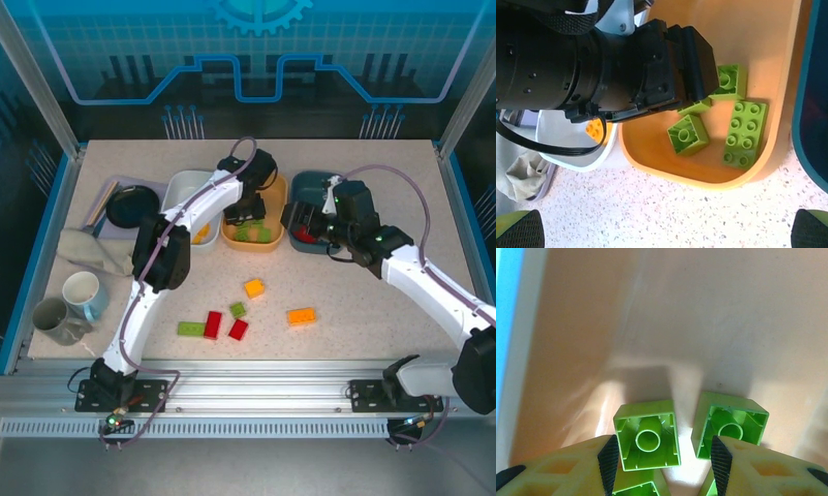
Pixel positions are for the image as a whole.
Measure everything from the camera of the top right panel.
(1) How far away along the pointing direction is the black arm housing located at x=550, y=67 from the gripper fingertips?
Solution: 8.6 centimeters
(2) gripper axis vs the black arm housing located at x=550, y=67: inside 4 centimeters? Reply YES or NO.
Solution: NO
